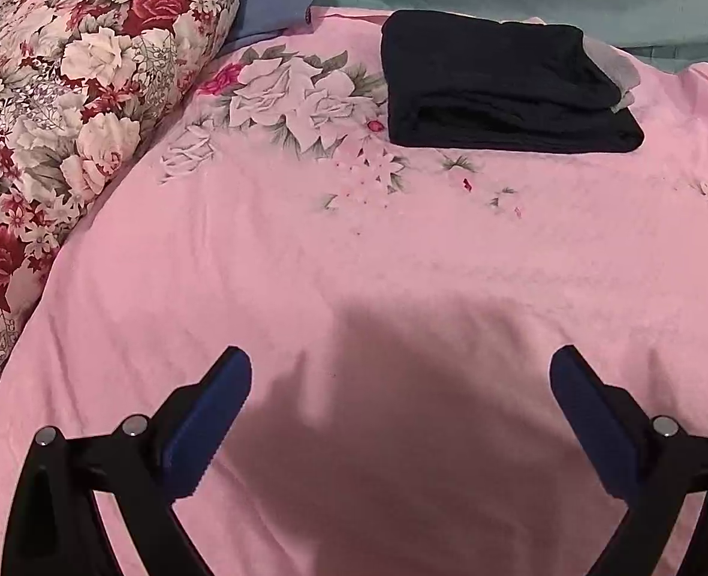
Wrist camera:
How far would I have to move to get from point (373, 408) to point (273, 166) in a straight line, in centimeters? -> About 18.8 centimeters, straight-line.
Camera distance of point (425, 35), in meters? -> The depth is 0.273 meters.
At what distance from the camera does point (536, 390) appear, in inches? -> 6.6 inches.
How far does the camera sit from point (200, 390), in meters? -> It's about 0.091 meters away.
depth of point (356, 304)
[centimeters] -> Estimated at 20.2 centimeters.
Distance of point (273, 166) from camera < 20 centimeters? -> No.
